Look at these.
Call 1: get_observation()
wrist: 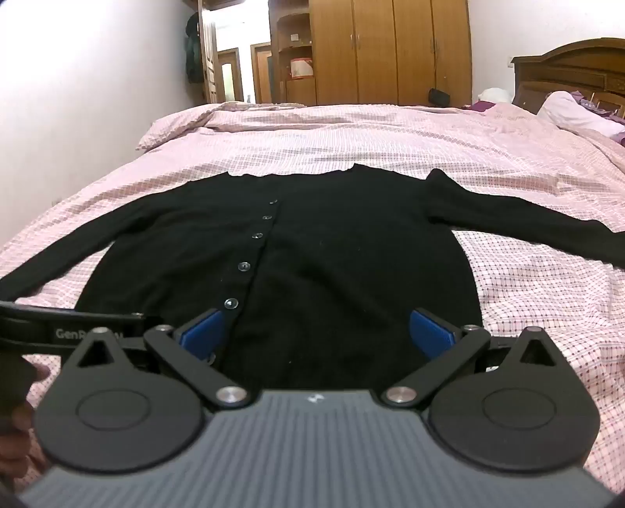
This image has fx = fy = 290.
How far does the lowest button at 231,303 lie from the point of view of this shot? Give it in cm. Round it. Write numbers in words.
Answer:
twenty-three centimetres
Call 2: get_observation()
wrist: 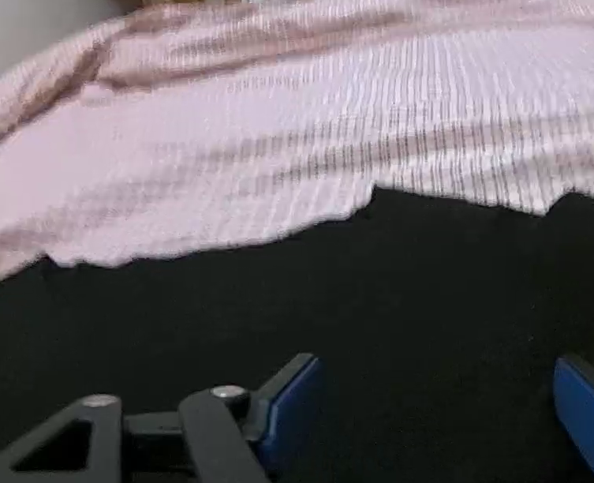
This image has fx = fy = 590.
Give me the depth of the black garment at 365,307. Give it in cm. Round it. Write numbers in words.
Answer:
twenty-six centimetres
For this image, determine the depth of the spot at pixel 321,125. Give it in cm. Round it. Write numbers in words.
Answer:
forty-six centimetres
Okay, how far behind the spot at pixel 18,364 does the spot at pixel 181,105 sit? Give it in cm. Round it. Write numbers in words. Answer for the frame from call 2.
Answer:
forty-six centimetres
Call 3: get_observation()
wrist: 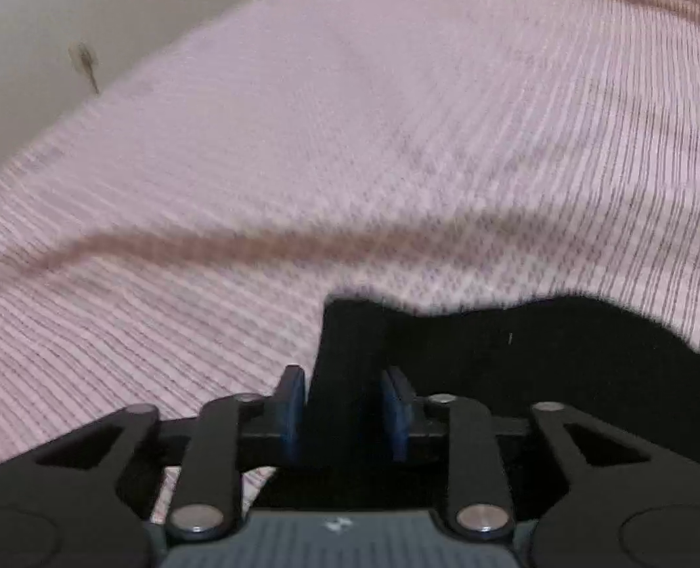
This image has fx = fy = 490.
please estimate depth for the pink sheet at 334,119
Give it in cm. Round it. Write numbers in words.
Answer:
thirty-six centimetres
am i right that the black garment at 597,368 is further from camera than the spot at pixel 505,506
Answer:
yes
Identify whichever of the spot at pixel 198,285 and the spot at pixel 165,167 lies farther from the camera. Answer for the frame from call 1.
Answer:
the spot at pixel 165,167
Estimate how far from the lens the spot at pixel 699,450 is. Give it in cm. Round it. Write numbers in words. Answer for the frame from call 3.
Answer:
fifteen centimetres
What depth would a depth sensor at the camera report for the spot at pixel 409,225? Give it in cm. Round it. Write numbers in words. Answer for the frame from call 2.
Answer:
thirty-one centimetres
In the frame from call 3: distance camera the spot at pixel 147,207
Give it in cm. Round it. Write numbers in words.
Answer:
thirty centimetres
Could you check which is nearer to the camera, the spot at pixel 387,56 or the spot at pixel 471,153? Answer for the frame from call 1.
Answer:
the spot at pixel 471,153
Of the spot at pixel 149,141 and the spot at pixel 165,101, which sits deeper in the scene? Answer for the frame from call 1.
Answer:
the spot at pixel 165,101
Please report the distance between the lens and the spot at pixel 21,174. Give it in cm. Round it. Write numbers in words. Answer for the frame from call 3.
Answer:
forty centimetres
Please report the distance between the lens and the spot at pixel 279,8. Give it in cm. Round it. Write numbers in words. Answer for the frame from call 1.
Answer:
two hundred forty-nine centimetres
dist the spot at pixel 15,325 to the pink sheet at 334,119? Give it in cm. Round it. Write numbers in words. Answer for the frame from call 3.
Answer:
twenty-eight centimetres
